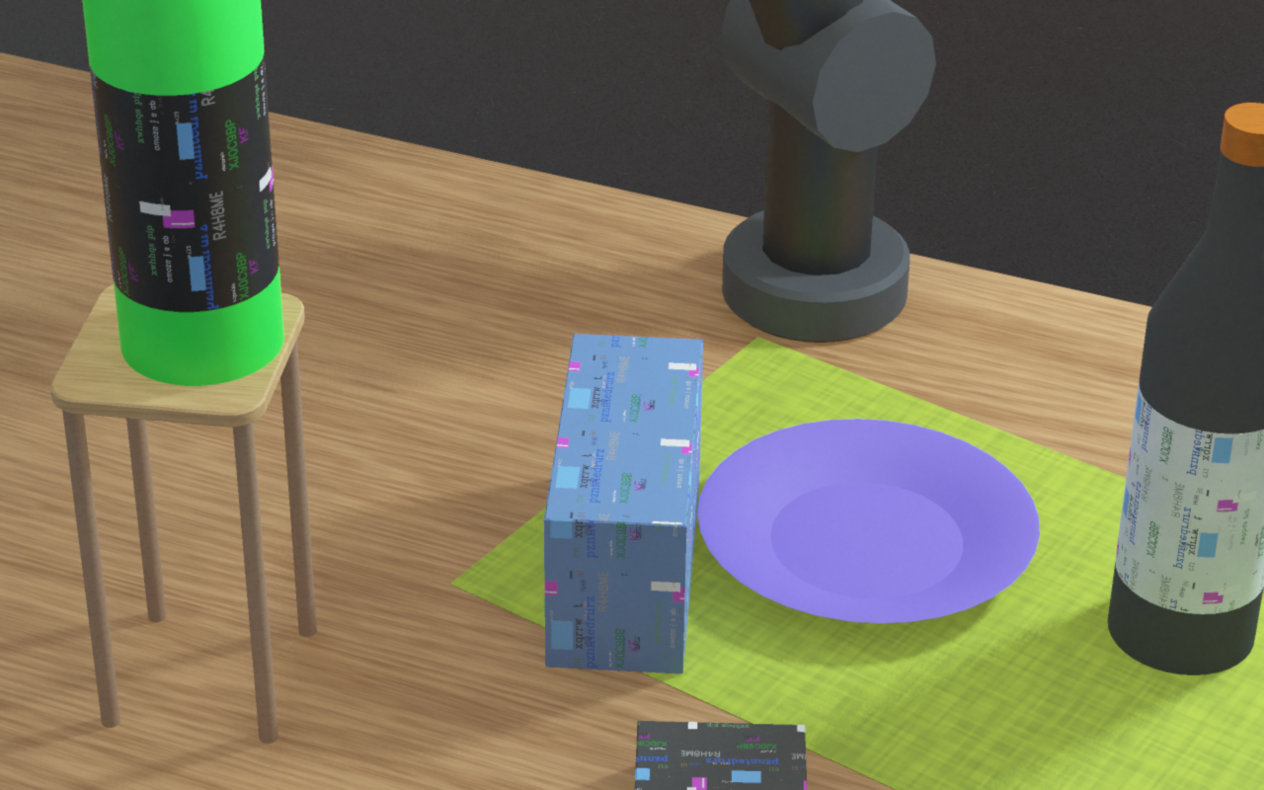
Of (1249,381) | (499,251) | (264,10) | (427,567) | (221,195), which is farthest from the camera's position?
(264,10)

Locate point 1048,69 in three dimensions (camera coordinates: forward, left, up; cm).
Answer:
(366.4, -53.6, 41.9)

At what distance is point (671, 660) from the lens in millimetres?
1441

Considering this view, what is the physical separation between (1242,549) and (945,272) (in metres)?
0.408

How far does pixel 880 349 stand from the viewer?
1.699 metres

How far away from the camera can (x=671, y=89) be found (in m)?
3.610

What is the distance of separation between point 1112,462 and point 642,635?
12.86 inches

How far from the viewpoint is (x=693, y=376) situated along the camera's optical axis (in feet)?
4.925

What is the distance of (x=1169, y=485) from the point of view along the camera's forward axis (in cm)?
139.2

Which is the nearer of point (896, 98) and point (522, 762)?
point (522, 762)

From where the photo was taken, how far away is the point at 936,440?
5.210ft

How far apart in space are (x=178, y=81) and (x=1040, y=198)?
228.2 cm

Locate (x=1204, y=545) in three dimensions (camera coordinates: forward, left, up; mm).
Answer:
(1403, -282, -74)

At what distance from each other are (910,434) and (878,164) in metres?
1.892

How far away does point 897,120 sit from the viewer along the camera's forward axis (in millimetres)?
1645

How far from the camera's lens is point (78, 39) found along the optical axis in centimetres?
370.8

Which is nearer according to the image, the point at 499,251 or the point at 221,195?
the point at 221,195

